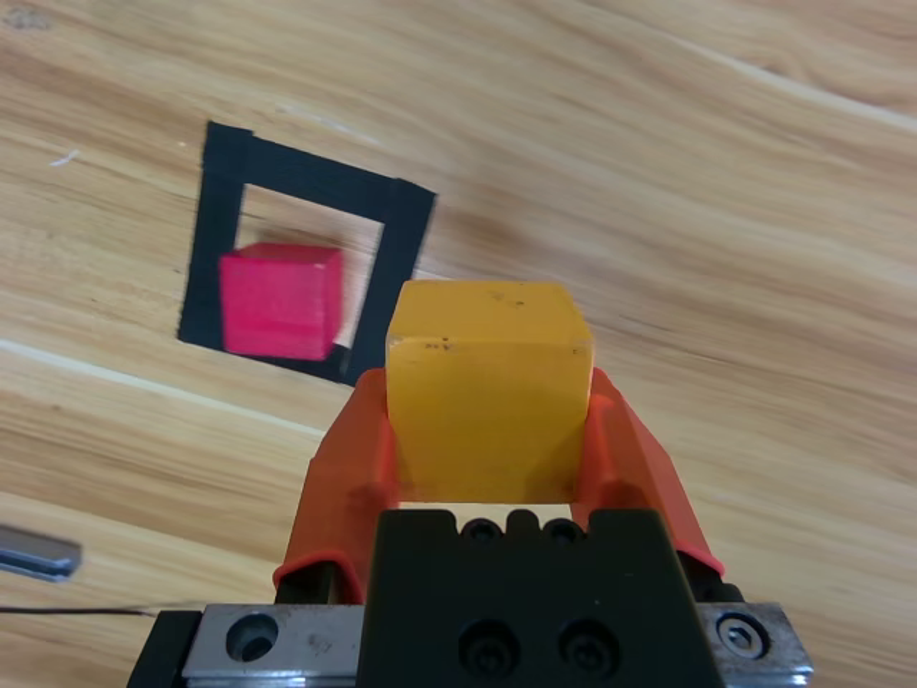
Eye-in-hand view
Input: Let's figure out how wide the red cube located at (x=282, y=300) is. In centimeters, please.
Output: Somewhere near 5.3 cm.
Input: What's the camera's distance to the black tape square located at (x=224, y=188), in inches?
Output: Around 9.8 in.
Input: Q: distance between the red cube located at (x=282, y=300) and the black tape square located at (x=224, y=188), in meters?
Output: It comes to 0.067 m.
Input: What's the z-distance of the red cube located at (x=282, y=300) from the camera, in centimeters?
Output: Depth: 22.4 cm.
